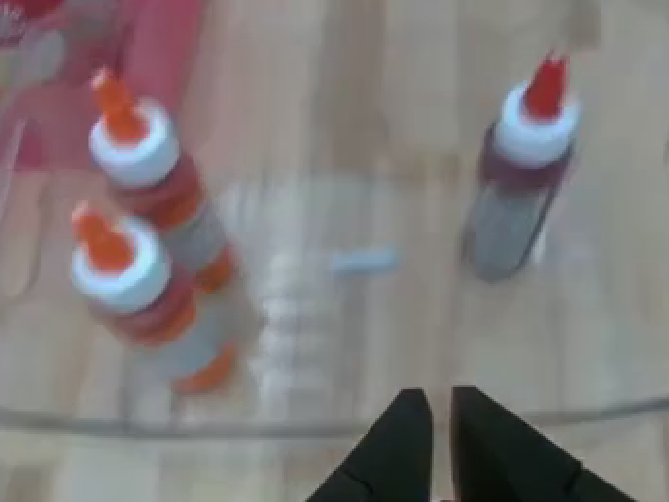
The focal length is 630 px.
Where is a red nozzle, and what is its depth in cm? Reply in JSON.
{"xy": [545, 94], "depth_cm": 22.0}
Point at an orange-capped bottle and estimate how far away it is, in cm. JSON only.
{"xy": [135, 144], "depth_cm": 22.0}
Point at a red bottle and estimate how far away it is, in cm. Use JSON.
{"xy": [528, 144], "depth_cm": 22.8}
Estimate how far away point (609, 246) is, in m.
0.321
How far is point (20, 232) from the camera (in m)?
0.322
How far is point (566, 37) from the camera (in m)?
0.382
